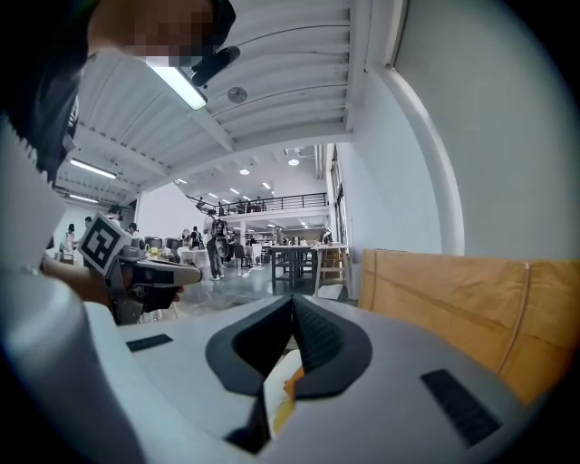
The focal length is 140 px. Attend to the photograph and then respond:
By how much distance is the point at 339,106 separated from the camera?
1.46m

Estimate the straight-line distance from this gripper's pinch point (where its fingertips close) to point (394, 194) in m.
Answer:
1.25

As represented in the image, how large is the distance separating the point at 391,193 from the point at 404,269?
64.4 centimetres

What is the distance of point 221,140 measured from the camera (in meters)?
1.79

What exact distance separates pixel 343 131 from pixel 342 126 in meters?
0.12

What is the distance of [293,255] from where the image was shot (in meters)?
2.36

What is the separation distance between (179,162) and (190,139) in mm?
973

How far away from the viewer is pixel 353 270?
1.74 meters

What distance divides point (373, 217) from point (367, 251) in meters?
0.40

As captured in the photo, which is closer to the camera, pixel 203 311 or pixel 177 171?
pixel 203 311

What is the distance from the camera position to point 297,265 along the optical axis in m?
2.38

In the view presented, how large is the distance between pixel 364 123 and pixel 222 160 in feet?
7.72

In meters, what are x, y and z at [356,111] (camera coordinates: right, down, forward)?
(0.830, -1.484, 1.310)

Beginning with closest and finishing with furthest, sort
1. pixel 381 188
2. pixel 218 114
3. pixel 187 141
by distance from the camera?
pixel 381 188, pixel 218 114, pixel 187 141

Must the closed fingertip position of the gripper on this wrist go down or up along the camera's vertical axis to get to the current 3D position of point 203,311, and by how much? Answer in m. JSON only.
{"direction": "down", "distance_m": 1.196}

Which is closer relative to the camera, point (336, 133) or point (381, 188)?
point (381, 188)

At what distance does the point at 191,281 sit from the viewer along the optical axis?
0.17m

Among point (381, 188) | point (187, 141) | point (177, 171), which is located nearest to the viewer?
point (381, 188)

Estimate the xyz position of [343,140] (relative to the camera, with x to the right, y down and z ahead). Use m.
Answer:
(0.818, -1.364, 1.819)

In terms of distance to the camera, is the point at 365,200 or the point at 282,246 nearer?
the point at 365,200

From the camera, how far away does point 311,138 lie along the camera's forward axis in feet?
5.98

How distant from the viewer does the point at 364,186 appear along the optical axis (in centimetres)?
163.1

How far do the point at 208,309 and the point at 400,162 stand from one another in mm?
2832

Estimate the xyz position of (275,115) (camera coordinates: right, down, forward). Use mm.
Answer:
(-219, -1629, 1638)

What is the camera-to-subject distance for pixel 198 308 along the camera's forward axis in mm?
1708

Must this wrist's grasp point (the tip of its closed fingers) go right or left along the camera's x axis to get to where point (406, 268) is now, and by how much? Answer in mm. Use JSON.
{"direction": "right", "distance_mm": 785}

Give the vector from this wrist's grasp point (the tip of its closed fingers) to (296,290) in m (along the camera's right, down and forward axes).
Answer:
(0.107, 1.046, 2.161)
